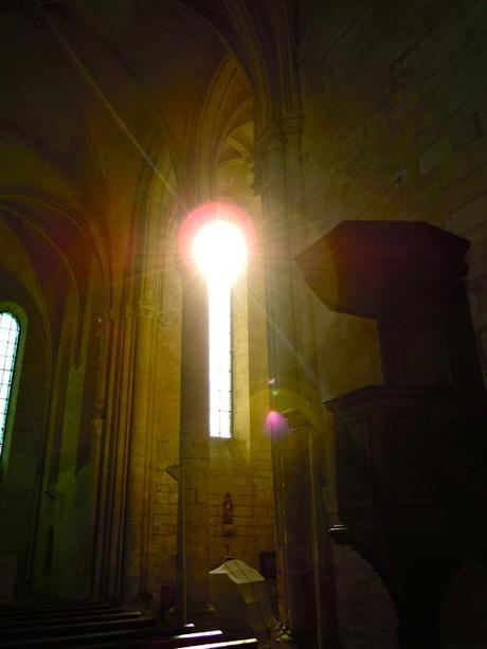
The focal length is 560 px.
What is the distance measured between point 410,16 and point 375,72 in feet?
1.59

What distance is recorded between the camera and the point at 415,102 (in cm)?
413

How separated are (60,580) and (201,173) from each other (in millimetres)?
9377

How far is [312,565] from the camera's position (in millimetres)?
4383

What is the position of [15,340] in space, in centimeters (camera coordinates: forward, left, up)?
(1700, 693, -48)

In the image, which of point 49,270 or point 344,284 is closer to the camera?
point 344,284

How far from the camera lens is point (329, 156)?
17.1 ft

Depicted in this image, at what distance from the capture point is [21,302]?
16984mm

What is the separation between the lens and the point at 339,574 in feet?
13.7

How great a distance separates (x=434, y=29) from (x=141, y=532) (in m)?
8.81

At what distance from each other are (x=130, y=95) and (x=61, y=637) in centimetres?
915

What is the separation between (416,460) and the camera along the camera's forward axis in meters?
2.78

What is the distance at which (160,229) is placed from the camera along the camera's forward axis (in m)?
11.8

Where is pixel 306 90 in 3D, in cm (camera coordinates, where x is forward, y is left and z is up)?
(584, -66, 244)

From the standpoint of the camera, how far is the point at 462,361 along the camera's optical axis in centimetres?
327

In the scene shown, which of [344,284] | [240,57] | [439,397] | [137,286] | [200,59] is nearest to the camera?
[439,397]

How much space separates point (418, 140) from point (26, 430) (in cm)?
1479

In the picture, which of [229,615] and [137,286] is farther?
[137,286]

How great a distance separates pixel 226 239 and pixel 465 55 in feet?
31.5

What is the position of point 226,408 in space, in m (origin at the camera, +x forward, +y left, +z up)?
(12.64, 0.39, -1.89)

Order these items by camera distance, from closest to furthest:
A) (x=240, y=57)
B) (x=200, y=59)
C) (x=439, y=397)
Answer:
(x=439, y=397) → (x=240, y=57) → (x=200, y=59)

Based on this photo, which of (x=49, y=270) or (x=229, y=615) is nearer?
(x=229, y=615)

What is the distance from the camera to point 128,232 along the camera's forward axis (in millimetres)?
11852
